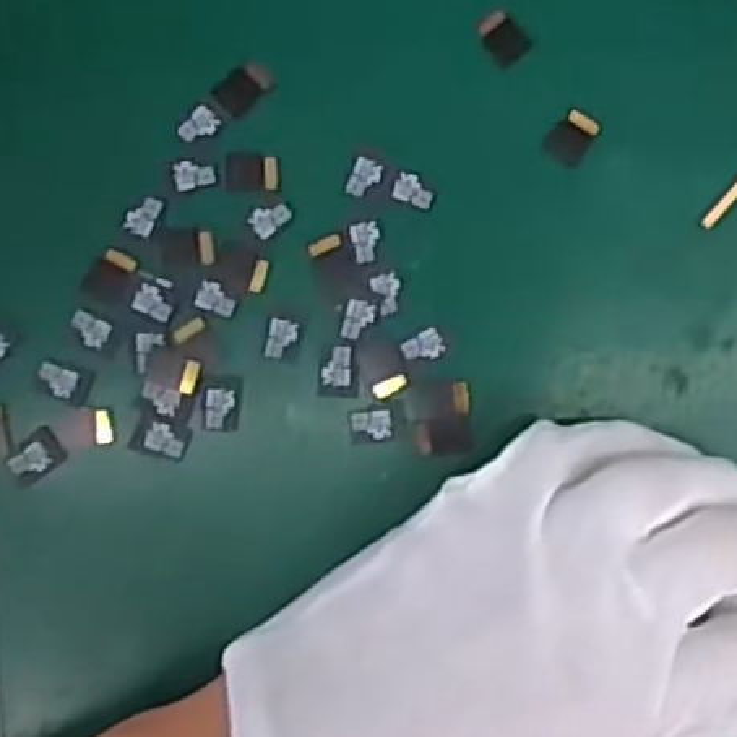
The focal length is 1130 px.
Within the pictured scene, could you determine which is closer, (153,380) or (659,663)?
(659,663)

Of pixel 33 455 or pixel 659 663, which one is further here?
pixel 33 455

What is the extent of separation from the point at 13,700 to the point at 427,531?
0.135 meters

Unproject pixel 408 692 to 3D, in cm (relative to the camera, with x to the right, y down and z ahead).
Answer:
(0.9, 7.2, 25.6)

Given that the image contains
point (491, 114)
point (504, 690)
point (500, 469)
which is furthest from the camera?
point (491, 114)

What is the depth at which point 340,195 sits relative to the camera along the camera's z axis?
12.32 inches

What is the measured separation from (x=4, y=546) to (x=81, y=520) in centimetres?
2.4

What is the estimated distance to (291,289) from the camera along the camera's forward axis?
31.7 cm

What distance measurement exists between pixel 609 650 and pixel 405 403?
0.095 metres

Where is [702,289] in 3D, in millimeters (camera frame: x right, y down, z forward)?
(92, -22, 306)

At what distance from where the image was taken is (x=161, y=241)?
0.320m

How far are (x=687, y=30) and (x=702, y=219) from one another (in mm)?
53

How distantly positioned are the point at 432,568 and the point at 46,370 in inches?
4.93

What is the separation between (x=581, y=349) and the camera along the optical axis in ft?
1.016

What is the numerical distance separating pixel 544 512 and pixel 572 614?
0.085ft

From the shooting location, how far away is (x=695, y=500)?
0.887 ft

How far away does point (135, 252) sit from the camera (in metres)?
0.321

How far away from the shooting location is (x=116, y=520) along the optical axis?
0.323 metres

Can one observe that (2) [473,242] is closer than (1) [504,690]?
No

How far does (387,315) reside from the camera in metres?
0.314

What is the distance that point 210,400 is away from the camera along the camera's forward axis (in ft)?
1.050

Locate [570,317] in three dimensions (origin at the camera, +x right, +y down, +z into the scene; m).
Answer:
(0.056, -0.014, 0.310)

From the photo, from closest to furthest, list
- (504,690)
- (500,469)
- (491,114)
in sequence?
(504,690), (500,469), (491,114)
